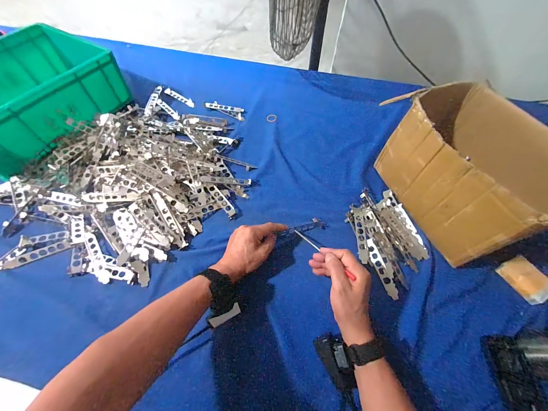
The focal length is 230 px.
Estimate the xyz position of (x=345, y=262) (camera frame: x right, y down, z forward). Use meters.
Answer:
(0.115, 0.092, 0.381)

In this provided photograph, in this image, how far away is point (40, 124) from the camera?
573 mm

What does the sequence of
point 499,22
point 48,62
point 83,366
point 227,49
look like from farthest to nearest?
point 227,49, point 499,22, point 48,62, point 83,366

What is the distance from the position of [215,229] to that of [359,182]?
0.36 meters

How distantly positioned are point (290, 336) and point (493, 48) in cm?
145.3

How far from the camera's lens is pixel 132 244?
466 millimetres

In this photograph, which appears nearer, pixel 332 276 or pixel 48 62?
pixel 332 276

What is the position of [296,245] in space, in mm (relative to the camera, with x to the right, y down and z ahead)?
(46, 83, 487)

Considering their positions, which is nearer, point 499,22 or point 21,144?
point 21,144

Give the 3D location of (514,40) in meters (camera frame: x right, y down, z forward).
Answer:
(0.992, -0.680, 0.969)

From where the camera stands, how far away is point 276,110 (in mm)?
741

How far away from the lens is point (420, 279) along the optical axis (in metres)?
0.46

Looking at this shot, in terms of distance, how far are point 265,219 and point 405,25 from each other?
92.5cm

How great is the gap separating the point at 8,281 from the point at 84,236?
0.15m

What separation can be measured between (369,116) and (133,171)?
2.145ft

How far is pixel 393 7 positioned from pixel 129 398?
125.5cm

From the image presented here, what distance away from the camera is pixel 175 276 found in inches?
17.95

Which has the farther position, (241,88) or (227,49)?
(227,49)

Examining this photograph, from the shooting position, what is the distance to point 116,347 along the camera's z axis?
0.825 ft

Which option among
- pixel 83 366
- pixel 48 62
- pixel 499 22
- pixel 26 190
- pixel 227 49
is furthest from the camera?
pixel 227 49

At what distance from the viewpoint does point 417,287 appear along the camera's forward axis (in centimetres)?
45.6

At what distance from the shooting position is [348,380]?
352mm

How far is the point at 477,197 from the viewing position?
1.244ft
